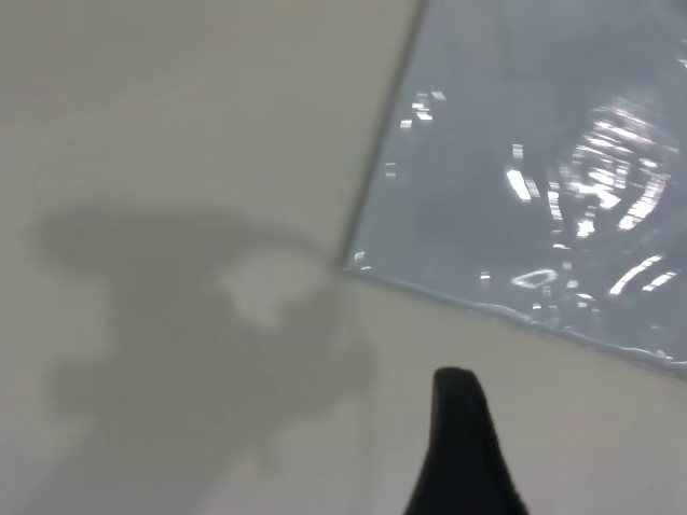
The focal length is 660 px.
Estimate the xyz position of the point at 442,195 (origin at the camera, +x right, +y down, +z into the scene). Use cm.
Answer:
(5.4, -3.4, 35.7)

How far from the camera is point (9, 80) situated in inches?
12.40

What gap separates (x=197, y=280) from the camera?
0.330 m

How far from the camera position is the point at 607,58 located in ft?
1.240

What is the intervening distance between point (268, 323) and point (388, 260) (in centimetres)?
7.2

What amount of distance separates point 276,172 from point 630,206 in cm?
20.1

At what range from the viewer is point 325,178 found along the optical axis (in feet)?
1.132

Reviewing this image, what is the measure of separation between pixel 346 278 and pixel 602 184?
0.156 metres

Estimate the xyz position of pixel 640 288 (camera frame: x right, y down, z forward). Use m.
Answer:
(0.169, 0.018, 0.377)

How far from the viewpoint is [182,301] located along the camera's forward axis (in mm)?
328

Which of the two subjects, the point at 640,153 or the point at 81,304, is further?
the point at 640,153

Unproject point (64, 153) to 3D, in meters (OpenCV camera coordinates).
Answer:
(-0.133, -0.050, 0.319)

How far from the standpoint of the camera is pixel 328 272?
0.344 meters

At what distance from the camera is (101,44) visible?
0.325 metres

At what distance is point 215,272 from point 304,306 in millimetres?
49

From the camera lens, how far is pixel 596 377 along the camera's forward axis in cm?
37.2

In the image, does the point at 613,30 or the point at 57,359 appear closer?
the point at 57,359

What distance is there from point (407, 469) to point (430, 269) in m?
0.107

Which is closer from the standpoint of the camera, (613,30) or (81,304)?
(81,304)

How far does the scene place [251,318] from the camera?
33.5 cm

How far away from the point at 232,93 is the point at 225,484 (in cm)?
19.6
